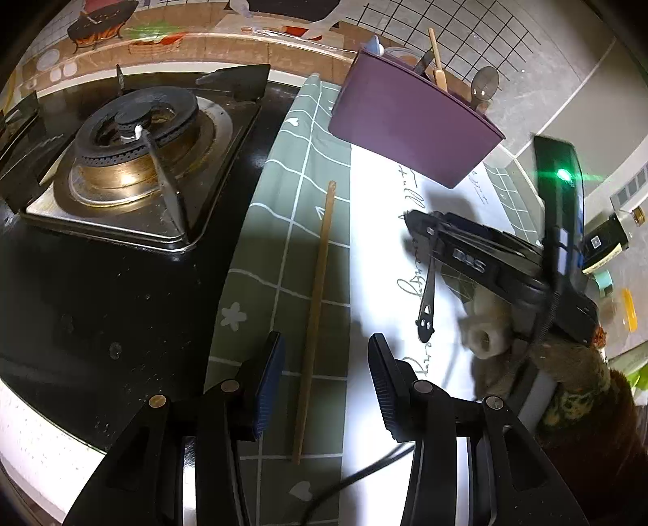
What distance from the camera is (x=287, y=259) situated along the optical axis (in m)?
0.15

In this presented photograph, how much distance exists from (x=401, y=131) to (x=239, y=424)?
277 mm

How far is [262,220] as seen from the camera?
14.8 cm

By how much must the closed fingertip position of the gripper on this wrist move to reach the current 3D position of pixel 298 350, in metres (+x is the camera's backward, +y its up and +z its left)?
(-0.005, -0.009, 0.015)

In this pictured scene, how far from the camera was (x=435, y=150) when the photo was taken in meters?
0.24

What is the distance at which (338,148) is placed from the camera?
0.23 m

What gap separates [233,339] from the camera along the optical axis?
11.4 cm

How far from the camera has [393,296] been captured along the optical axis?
7.02 inches

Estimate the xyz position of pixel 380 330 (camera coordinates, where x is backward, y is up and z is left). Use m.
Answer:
(-0.162, -0.038, -0.037)

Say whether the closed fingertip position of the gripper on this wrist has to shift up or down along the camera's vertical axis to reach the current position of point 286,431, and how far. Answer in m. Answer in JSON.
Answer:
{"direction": "down", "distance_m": 0.050}

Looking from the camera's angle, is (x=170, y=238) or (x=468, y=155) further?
(x=468, y=155)

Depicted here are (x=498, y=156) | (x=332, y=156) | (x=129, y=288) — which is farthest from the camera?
(x=498, y=156)

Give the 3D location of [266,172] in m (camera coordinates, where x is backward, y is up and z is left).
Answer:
(-0.164, 0.072, 0.042)

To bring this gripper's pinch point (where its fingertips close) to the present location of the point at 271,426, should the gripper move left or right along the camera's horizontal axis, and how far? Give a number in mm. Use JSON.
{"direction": "left", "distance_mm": 28}

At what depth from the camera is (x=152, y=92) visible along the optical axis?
0.14 meters

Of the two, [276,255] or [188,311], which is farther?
[276,255]

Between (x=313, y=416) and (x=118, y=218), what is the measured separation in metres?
0.18

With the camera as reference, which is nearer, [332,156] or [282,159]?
[282,159]

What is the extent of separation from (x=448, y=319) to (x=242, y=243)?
0.17 meters

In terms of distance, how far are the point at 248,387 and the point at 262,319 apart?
5.4 centimetres

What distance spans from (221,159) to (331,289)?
12.9 cm

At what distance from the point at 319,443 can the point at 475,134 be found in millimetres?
313

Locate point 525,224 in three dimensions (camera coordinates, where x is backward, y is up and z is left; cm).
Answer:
(-34.4, 9.1, -37.2)

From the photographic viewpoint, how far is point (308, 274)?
15.8 centimetres

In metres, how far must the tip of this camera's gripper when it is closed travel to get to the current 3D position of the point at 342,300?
0.04

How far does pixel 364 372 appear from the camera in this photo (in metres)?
0.15

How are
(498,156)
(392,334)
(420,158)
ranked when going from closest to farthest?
(392,334) < (420,158) < (498,156)
